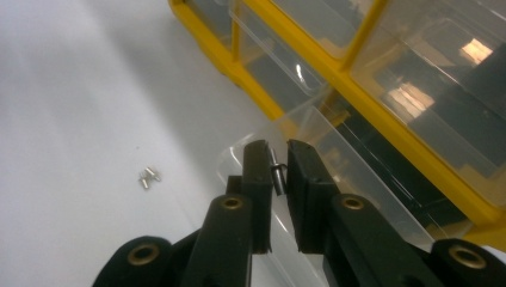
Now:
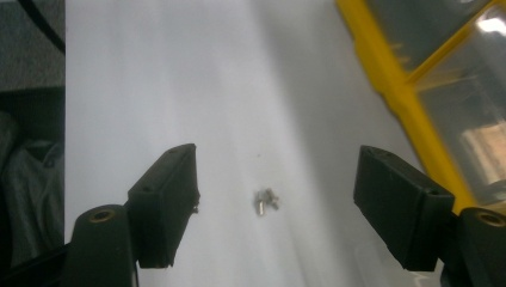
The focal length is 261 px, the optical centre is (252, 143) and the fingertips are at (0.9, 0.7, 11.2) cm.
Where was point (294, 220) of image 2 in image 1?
[176, 187]
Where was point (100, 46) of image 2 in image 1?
out of view
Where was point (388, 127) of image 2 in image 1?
[238, 97]
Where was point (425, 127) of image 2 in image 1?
[255, 87]
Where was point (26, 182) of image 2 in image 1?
out of view
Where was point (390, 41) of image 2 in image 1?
[218, 35]
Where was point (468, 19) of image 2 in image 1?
[232, 3]
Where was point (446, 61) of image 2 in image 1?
[245, 39]
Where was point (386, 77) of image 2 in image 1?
[221, 61]
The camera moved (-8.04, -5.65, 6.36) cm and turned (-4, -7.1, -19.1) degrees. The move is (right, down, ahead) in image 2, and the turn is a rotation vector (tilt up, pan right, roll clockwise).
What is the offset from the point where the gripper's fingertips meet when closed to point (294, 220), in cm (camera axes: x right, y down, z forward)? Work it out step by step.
Match in image 1: (176, 187)
Lens distortion: small
Corrected for the turn = (176, 187) rotated by (4, 7.1, 19.1) degrees = (203, 147)
Parallax in x = 203 - 294 = -91 px
Pixels from centre = 203 - 252 = -49 px
Depth = (focal length · move right - pixels from centre · move ahead) / parallax = (261 · (-8.04) - (-49) · 6.36) / (-91) = (-2098.44 - (-311.64)) / (-91) = -1786.8 / (-91) = 19.6 cm
Right of the camera = (x - centre x) · depth / focal length = (294 - 252) · 19.6 / 261 = 3.2 cm
Down from the camera = (y - centre y) · depth / focal length = (220 - 143) · 19.6 / 261 = 5.8 cm
From the fingertips = (right, down, depth) - fingertips = (3.2, 5.8, 19.6) - (0.9, 0.7, 11.2) = (2.3, 5.1, 8.4) cm
Would closing now pinch that exact spot? no
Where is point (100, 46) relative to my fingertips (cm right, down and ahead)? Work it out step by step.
Match in image 1: out of view, so can't triangulate
Depth ≈ 22.7 cm
Right of the camera ≈ -13.4 cm
Down from the camera ≈ -8.6 cm
From the fingertips = (right, down, depth) - fingertips = (-13.4, -8.6, 22.7) - (0.9, 0.7, 11.2) = (-14.3, -9.3, 11.5) cm
Would closing now pinch that exact spot? no
